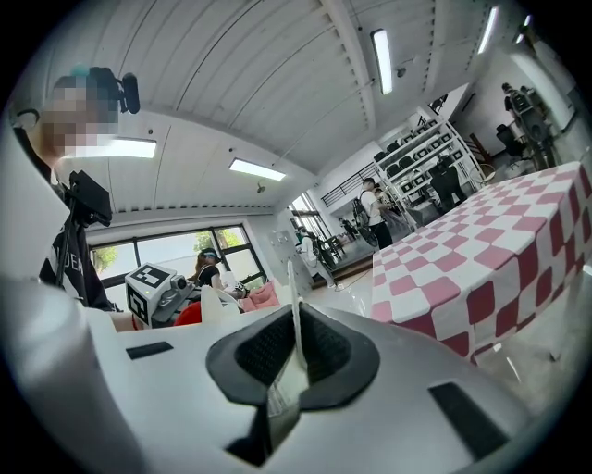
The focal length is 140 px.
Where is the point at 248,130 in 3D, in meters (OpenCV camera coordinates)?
(-0.751, -1.590, 1.758)

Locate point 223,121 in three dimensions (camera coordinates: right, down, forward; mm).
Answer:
(-988, -1514, 1413)

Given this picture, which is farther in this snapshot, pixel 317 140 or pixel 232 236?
pixel 232 236

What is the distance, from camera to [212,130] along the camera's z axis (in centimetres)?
128.4

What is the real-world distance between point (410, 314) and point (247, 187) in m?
3.49

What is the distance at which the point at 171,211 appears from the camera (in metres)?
2.22

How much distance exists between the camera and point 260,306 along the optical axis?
190.8cm

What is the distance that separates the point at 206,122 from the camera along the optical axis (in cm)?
121.4

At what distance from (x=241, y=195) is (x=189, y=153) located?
5.931 feet

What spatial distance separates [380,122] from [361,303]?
4181 mm

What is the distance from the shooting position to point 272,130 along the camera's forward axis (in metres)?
1.96

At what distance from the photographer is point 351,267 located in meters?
3.43

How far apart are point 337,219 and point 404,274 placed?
561.1 centimetres

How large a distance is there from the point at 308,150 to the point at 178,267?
12.524ft

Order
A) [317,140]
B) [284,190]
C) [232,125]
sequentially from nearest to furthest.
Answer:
[232,125], [317,140], [284,190]

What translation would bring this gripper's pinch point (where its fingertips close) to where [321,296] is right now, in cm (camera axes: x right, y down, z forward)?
(53.6, 131.8, 287.6)

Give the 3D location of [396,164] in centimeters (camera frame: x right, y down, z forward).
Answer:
(212.2, -154.7, 245.4)

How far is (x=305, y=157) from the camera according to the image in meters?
3.12

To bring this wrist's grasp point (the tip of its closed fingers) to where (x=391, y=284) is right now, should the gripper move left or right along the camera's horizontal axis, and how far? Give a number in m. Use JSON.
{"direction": "right", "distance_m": 0.276}

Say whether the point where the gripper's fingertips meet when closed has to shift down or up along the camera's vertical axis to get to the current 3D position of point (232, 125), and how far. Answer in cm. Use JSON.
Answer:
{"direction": "up", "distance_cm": 159.3}

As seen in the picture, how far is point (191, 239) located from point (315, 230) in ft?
13.87

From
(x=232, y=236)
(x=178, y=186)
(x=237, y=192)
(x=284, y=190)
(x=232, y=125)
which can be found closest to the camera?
(x=232, y=125)

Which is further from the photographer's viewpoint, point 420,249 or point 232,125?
point 232,125

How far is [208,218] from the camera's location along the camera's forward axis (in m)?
2.96

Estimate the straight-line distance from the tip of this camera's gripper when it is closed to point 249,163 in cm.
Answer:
230.5

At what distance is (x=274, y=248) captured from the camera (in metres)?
3.49
